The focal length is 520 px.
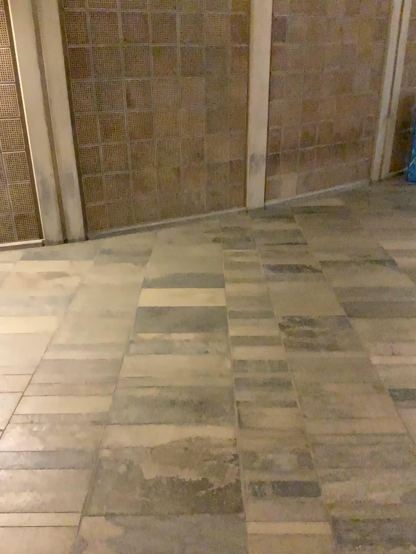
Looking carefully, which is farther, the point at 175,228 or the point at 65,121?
the point at 175,228

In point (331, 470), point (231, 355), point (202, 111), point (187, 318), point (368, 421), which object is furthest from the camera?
point (202, 111)

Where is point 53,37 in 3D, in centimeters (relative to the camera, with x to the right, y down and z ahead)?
(-117, -181, 393)

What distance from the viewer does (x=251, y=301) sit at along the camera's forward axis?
3.50m

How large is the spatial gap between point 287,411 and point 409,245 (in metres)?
2.49

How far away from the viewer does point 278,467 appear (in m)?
2.11

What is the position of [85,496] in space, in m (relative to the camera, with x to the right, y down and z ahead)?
(-0.47, 0.85, 1.99)

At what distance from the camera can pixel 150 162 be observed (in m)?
4.72

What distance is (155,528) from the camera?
184 cm

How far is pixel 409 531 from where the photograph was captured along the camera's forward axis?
1834mm

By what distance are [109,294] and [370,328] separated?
5.78 feet

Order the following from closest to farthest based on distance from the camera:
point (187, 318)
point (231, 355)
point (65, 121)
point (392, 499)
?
point (392, 499), point (231, 355), point (187, 318), point (65, 121)

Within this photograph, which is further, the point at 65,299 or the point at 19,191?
the point at 19,191

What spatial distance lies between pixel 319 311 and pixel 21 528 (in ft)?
7.05

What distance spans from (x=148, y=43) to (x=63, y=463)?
3.47 metres

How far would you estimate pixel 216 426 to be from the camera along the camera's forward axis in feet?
7.74

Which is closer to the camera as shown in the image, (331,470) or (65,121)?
(331,470)

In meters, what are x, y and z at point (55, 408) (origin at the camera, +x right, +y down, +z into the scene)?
(-0.73, 0.63, 2.48)

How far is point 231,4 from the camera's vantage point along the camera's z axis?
4.53m

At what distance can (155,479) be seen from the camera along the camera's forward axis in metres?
2.06

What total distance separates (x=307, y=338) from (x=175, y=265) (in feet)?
4.67

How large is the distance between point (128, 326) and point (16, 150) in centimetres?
193

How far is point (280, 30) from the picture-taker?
194 inches
